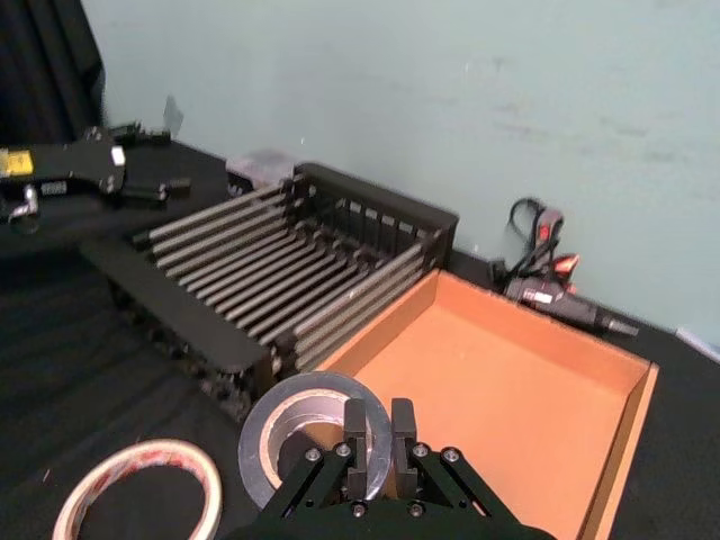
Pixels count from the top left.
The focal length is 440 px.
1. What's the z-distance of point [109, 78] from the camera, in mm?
Its depth is about 967 millimeters.
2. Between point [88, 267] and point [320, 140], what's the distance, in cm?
Around 34 centimeters.
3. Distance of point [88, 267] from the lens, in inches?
19 inches from the camera.
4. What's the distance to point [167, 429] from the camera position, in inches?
About 13 inches from the camera.
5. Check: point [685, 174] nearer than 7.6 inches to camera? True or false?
False.
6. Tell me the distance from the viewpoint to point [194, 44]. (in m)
About 0.73 meters from the camera.
